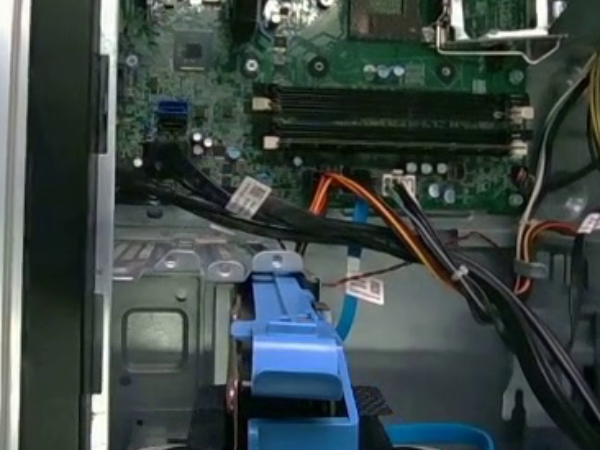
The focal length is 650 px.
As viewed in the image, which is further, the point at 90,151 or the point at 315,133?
the point at 315,133

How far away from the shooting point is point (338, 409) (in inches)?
5.41

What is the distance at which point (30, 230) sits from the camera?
19.4cm

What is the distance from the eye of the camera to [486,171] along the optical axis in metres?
0.387

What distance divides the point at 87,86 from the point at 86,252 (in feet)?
0.169

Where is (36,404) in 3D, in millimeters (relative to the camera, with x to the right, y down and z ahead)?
(-80, 55, 197)

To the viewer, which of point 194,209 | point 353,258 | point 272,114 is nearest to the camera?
point 194,209

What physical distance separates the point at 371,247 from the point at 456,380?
13.3 cm

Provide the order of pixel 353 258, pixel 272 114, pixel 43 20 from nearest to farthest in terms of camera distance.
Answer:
pixel 43 20 → pixel 353 258 → pixel 272 114

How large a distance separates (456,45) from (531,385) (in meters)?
0.192

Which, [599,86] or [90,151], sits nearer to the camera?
[90,151]

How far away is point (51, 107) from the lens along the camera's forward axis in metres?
0.192

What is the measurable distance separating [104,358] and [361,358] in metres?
0.219

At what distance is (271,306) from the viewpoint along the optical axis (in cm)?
18.2

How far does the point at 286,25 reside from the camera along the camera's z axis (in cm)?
36.1

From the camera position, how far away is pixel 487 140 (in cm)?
37.6

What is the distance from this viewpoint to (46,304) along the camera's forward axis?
0.642ft

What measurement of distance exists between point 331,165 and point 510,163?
0.109 m

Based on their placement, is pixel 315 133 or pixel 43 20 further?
pixel 315 133

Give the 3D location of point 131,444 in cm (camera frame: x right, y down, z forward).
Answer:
(-9.5, 12.3, 37.2)

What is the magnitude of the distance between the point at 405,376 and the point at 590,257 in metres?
0.130

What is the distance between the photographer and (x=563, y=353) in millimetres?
312

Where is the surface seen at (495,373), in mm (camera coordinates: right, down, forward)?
(118, 89, 414)
